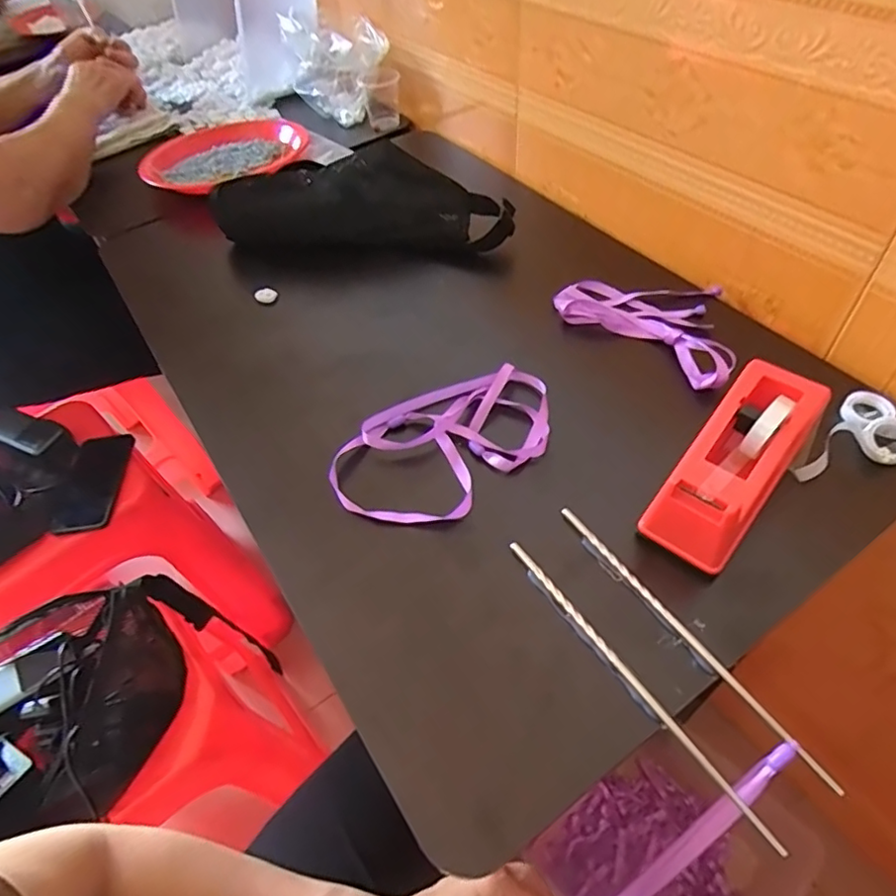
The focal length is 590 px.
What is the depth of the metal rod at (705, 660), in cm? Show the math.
Edge pixels: (561, 513), (843, 795)
Real size: about 26.0 cm
Size in pixels = sqrt((843 - 561)^2 + (795 - 513)^2) = 399 px
Depth = focal length * real size / size in pixels = 590 * 26.0 / 399 = 38.4 cm
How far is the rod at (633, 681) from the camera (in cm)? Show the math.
Edge pixels: (509, 544), (786, 858)
Real size: about 26.2 cm
Size in pixels = sqrt((786 - 509)^2 + (858 - 544)^2) = 419 px
Depth = focal length * real size / size in pixels = 590 * 26.2 / 419 = 36.9 cm
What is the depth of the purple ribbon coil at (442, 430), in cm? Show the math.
Edge pixels: (332, 490), (549, 410)
Real size: about 19.2 cm
Size in pixels = sqrt((549 - 332)^2 + (490 - 410)^2) = 231 px
Depth = focal length * real size / size in pixels = 590 * 19.2 / 231 = 49.0 cm
